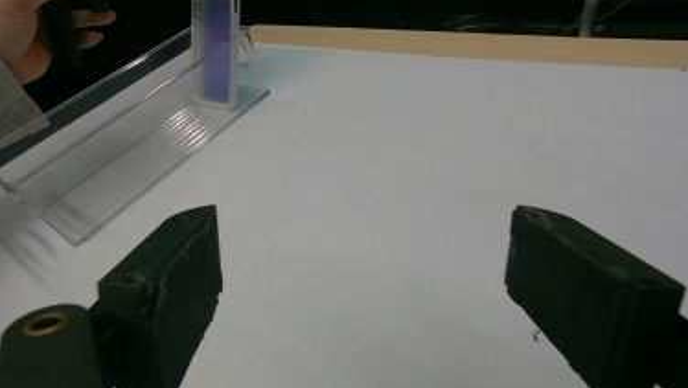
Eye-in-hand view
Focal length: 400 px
What's the z-distance of point (x=525, y=100) from the camera?
The camera sees point (x=525, y=100) at a depth of 0.336 m.

does the case at (x=214, y=39) sit further than 0.3 m away from the lens
Yes

Point (x=298, y=361) is it farther from camera than point (x=68, y=168)?
No

In this picture, how far from the camera is point (x=644, y=87)?
In this image, the depth of point (x=644, y=87) is roughly 0.313 m.

What is the depth value of point (x=10, y=285)?
Along the camera's viewing axis, point (x=10, y=285) is 0.309 m out.

